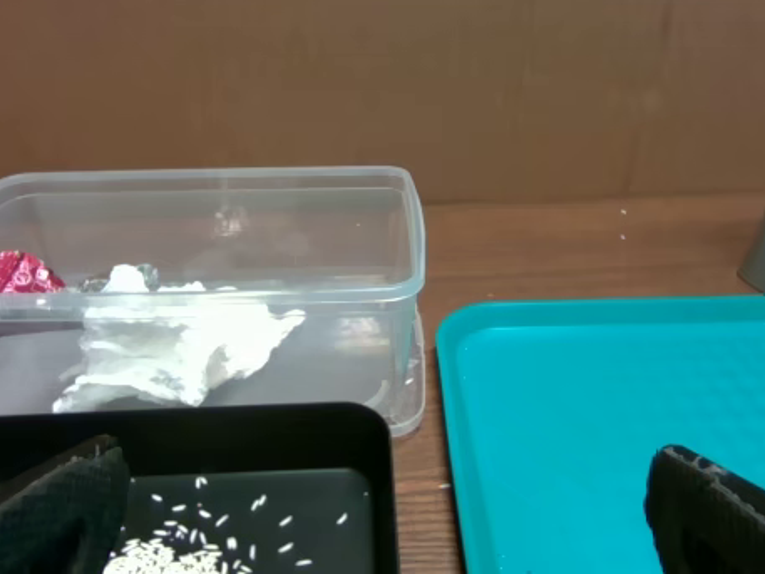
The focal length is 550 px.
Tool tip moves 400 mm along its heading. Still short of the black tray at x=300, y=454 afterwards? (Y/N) N
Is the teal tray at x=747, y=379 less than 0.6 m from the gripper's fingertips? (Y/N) Y
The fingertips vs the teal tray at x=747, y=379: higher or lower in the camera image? The fingertips are lower in the camera image.
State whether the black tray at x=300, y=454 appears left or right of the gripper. Left, as far as I can tell.
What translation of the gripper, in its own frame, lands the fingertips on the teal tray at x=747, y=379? In the end effector's own frame, reaching the teal tray at x=747, y=379 takes a move of 236 mm to the right, 147 mm down and 219 mm forward.
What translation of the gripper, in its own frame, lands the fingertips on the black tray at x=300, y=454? Move 48 mm to the left, 146 mm down and 151 mm forward.
